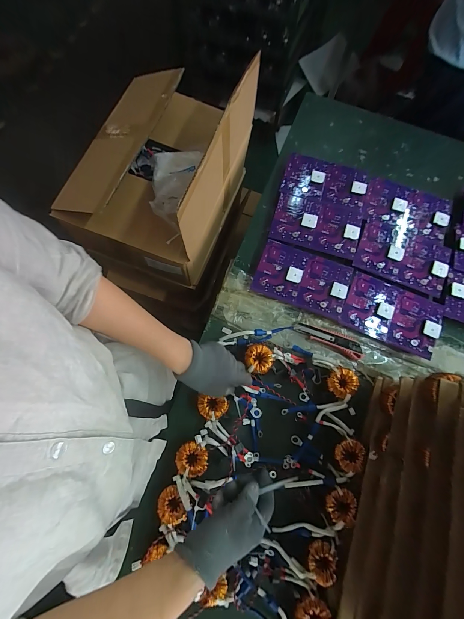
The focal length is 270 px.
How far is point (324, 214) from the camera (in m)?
0.618
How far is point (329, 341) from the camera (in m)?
0.558
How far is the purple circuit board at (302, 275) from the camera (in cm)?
58.3
